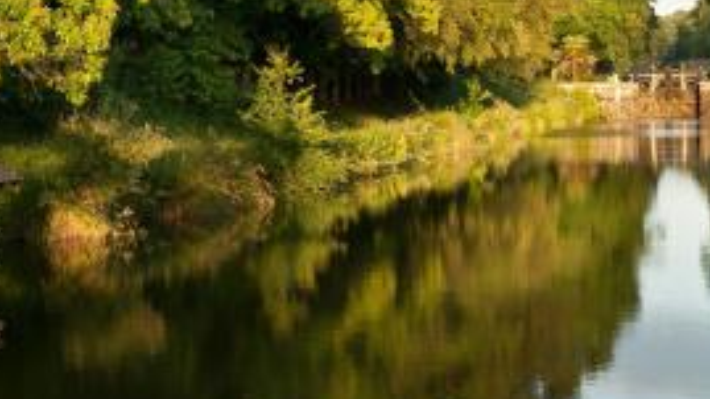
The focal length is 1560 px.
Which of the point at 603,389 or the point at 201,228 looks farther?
the point at 201,228

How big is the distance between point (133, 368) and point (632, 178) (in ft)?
113

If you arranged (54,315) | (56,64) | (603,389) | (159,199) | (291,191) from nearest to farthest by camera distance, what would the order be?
(603,389)
(54,315)
(56,64)
(159,199)
(291,191)

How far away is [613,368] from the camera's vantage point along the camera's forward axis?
64.3 feet

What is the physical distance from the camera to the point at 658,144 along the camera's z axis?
7226 centimetres

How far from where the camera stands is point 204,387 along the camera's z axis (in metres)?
18.1

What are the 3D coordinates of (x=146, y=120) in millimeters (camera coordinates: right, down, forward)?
(-5234, -1982, 38957)

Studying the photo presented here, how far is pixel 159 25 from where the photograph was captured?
39.5 m

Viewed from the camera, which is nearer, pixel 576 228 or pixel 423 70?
pixel 576 228

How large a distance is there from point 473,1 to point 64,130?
2912 cm

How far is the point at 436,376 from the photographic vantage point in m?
18.7

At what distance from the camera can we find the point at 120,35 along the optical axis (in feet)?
138

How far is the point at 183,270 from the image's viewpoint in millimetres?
28238

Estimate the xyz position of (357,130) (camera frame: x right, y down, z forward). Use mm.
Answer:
(86, -2457, 55870)

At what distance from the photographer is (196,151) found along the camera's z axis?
122ft

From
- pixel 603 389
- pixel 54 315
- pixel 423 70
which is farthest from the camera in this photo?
pixel 423 70

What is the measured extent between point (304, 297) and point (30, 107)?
11.6 metres

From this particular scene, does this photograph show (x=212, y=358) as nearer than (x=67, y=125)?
Yes

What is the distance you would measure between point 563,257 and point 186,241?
787 cm

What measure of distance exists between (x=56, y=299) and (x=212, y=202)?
41.8ft

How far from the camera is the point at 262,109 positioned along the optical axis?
4376cm

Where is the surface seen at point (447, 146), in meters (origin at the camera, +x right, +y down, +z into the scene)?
(3.81, -2.20, 64.94)

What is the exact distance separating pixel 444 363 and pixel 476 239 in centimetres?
1422
